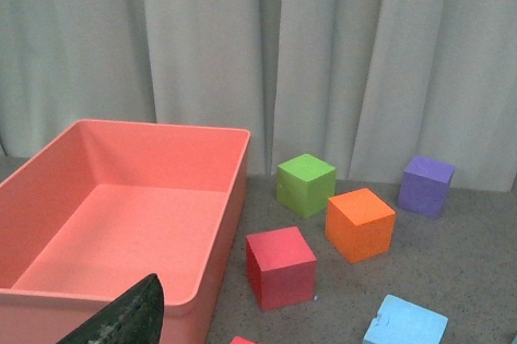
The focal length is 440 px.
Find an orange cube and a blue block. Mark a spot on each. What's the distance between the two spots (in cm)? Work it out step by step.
Orange cube: at (360, 226), depth ≈ 50.7 cm
Blue block: at (406, 331), depth ≈ 37.3 cm
Difference in the image plane ≈ 8.8 cm
Depth difference = 50.7 − 37.3 = 13.4 cm
Straight-line distance = √(difference in the image plane² + depth difference²) = √(8.8² + 13.4²) = 16.0 cm
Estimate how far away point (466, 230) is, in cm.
61.1
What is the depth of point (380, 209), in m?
0.53
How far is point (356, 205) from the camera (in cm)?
53.5
